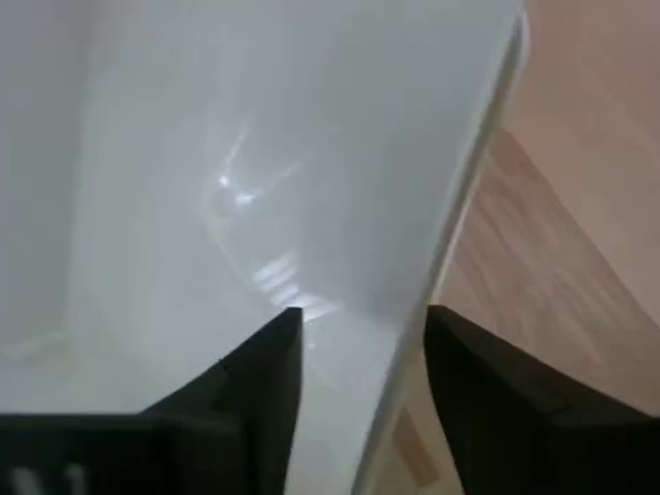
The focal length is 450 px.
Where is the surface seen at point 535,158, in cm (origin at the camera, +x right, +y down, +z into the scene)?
(8.4, -3.6, 18.1)

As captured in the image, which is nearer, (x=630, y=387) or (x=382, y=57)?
(x=630, y=387)

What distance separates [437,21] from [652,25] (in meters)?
0.089

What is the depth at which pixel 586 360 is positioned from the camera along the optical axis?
156mm

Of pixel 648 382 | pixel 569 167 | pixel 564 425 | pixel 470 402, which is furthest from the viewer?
pixel 569 167

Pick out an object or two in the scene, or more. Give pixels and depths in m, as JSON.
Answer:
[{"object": "white wall", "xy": [290, 165], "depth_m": 0.194}]

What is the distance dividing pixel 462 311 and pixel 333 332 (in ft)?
0.166

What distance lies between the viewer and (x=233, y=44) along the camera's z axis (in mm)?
210

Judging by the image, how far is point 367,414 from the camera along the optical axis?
6.44 inches

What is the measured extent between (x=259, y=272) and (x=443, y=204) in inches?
3.23

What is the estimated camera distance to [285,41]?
8.11 inches

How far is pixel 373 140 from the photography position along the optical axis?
191 mm

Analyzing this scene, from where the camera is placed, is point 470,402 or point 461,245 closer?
point 470,402

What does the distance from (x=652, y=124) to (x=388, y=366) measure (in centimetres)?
14.2

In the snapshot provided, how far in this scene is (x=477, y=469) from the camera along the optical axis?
0.076m

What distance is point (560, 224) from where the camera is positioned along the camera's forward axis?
171 millimetres

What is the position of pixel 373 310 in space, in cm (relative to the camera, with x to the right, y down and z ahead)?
(1.7, 2.5, 17.4)

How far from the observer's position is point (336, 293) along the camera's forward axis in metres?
0.178
